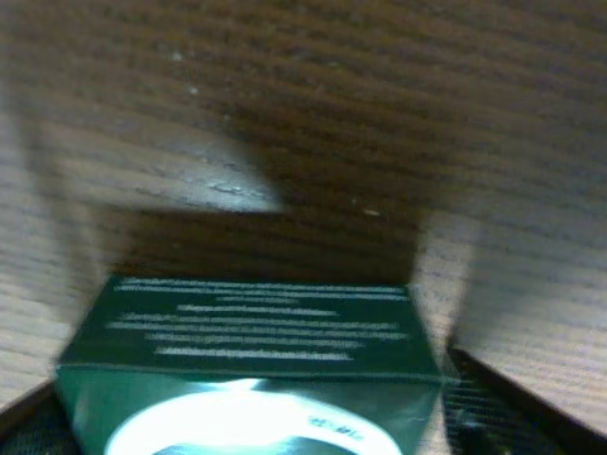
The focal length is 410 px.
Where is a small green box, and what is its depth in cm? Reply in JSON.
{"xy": [213, 367], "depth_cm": 6.3}
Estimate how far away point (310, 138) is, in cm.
7.0
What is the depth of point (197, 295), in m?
0.08
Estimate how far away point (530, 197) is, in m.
0.08
